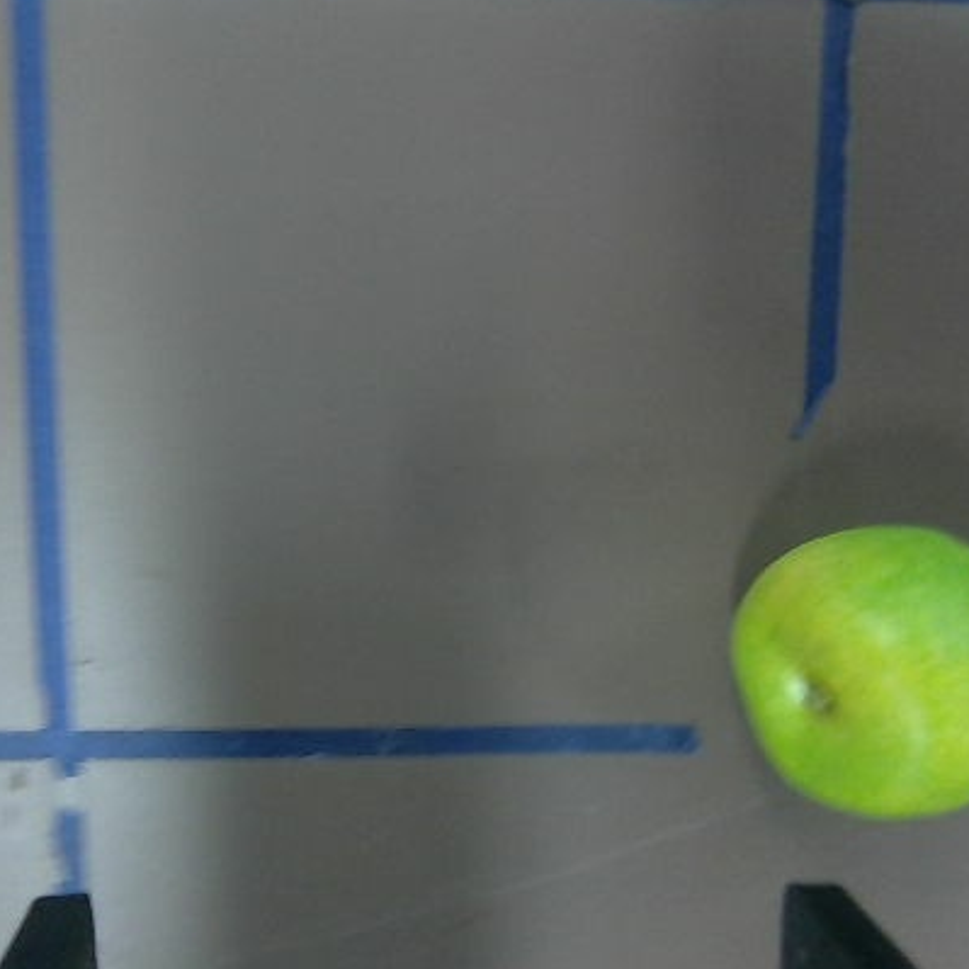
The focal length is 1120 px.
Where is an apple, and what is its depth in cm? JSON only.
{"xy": [890, 656], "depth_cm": 31.1}
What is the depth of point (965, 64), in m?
0.358
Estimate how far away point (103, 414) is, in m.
0.369
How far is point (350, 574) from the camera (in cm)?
37.6
